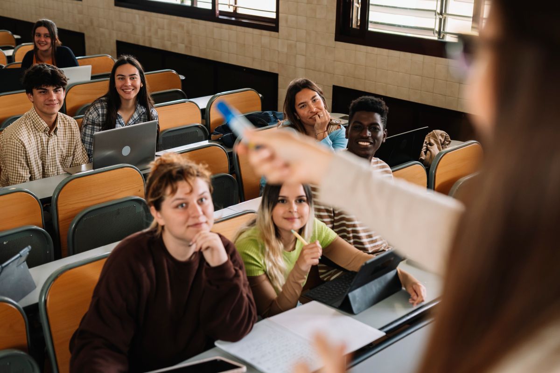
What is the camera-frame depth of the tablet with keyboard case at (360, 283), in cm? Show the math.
Opposite edges: (310, 299), (398, 254)
Actual size parallel to the image plane: about 37.7 cm
Apparent size = sqrt((398 - 310)^2 + (299 - 254)^2) = 99 px
Focal length: about 610 px
Depth = focal length * actual size / apparent size = 610 * 37.7 / 99 = 232.3 cm
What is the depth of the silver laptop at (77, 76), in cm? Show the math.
Opposite edges: (63, 72), (91, 67)
Actual size parallel to the image plane: about 27.0 cm
Apparent size = sqrt((91 - 63)^2 + (72 - 67)^2) = 28 px
Depth = focal length * actual size / apparent size = 610 * 27.0 / 28 = 588.2 cm
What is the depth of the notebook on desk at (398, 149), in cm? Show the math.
Opposite edges: (375, 156), (428, 127)
Actual size parallel to the image plane: about 37.6 cm
Apparent size = sqrt((428 - 375)^2 + (156 - 127)^2) = 60 px
Depth = focal length * actual size / apparent size = 610 * 37.6 / 60 = 382.3 cm
